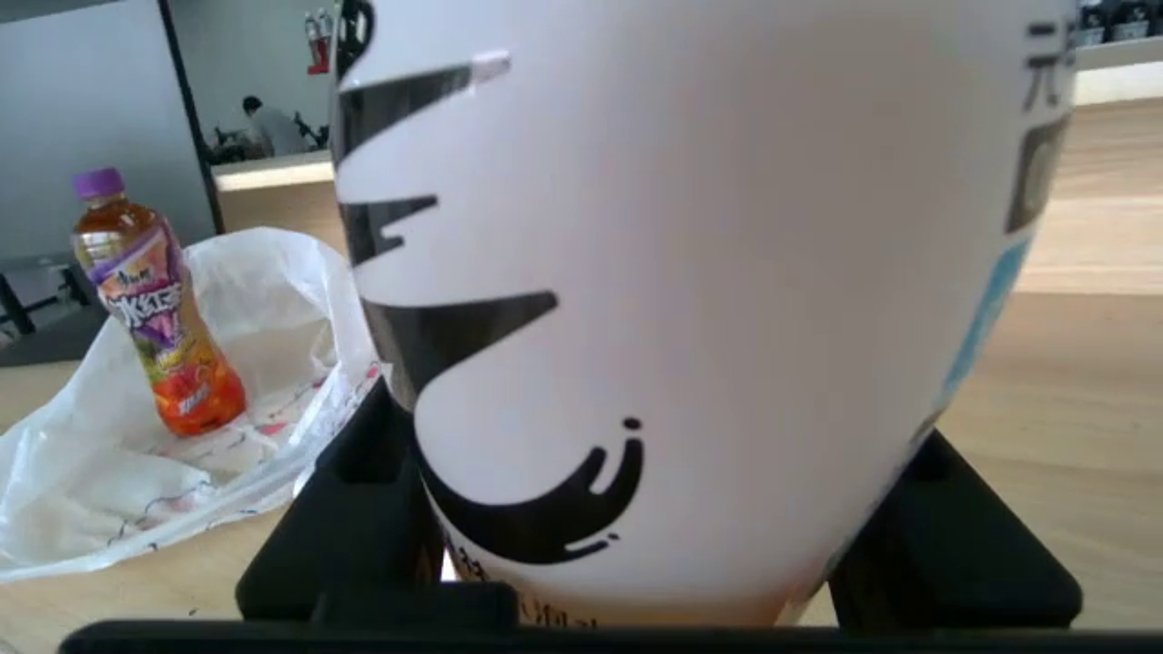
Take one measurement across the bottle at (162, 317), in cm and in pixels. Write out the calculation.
True size ≈ 22.7 cm
Opposite edges: (87, 172), (219, 425)
Size in the image = sqrt((219 - 87)^2 + (425 - 172)^2) = 285 px
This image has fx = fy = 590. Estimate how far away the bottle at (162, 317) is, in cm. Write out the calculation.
Depth = focal length * true size / size in the image = 590 * 22.7 / 285 = 47.0 cm
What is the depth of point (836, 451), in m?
0.063
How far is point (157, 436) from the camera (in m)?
0.526
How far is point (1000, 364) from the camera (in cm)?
38.7
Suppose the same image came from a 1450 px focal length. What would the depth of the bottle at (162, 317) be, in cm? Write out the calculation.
Depth = focal length * true size / size in the image = 1450 * 22.7 / 285 = 115.5 cm
